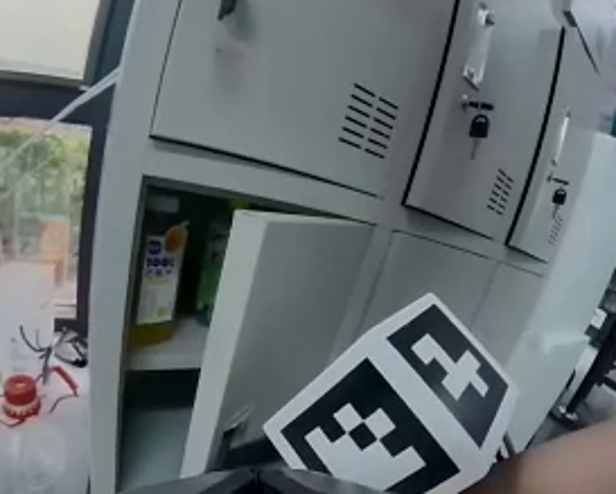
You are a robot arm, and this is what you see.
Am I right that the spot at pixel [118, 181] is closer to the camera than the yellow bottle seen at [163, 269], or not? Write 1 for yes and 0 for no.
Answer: 1
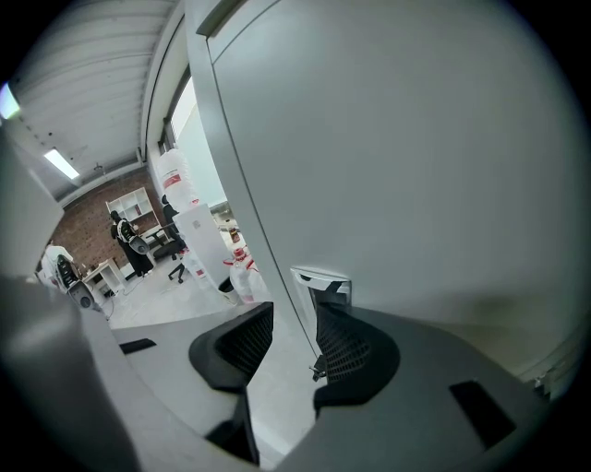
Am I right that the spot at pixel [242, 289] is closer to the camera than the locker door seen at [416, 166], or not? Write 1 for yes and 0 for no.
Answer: 0
